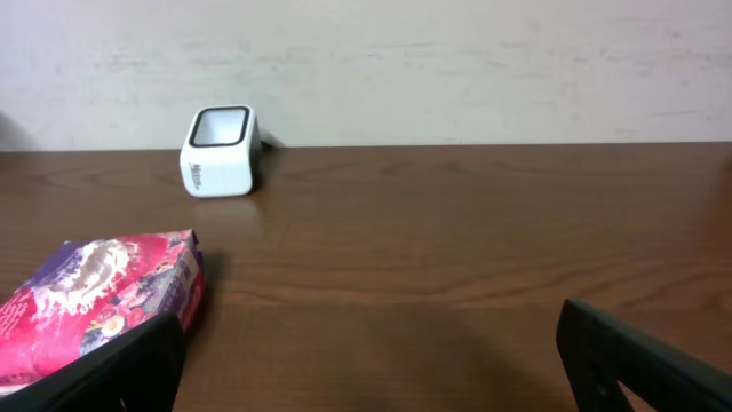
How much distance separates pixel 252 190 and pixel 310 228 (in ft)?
0.415

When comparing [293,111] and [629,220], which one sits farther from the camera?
[293,111]

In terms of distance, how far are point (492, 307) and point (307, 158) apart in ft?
1.188

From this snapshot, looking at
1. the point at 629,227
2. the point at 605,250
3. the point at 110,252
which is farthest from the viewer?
the point at 629,227

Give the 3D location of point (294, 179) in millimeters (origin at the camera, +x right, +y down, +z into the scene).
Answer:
(-95, -35, 519)

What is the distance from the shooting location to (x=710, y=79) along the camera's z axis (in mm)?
513

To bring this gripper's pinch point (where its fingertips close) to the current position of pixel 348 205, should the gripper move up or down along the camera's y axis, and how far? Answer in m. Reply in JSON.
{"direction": "up", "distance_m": 0.034}

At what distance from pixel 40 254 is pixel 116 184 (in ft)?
0.502

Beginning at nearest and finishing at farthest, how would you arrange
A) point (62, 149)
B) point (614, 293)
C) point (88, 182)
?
point (614, 293), point (88, 182), point (62, 149)

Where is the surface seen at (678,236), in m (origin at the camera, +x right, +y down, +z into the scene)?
(0.325, 0.033, 0.378)

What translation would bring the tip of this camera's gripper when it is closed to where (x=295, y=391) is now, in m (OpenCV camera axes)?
(-0.046, 0.094, 0.159)

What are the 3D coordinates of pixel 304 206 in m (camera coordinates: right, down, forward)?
(-0.071, 0.003, 0.456)

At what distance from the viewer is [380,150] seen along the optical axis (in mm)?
586

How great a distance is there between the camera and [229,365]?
27.3cm

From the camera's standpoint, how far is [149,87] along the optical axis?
1.884 feet

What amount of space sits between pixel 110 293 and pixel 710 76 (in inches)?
29.32

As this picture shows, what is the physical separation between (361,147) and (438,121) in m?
0.127

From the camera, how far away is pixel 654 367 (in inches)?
2.54

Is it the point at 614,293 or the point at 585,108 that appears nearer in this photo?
the point at 614,293

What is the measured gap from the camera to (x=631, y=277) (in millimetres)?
331

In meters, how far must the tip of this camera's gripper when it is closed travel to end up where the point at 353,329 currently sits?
0.212

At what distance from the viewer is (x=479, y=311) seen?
12.02 inches

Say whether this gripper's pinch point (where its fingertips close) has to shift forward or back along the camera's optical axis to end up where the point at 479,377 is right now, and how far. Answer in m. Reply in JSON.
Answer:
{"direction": "forward", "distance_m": 0.162}

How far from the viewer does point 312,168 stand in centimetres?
54.1

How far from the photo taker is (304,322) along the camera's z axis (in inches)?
12.00

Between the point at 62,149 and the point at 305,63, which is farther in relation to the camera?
the point at 62,149

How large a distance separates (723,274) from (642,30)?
0.334 metres
